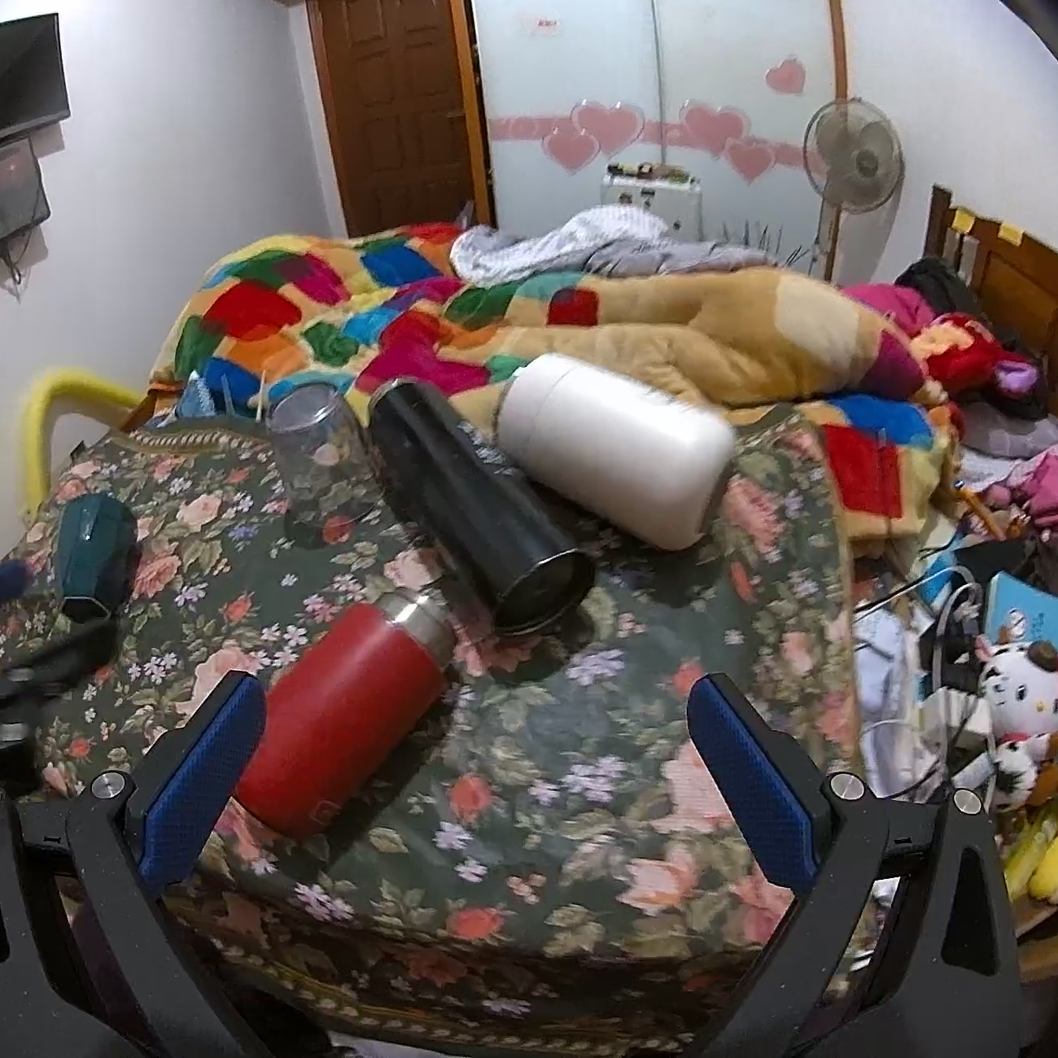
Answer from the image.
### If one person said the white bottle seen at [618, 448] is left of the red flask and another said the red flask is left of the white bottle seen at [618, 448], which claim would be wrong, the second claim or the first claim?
The first claim.

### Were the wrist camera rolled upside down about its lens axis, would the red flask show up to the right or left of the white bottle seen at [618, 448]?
Right.

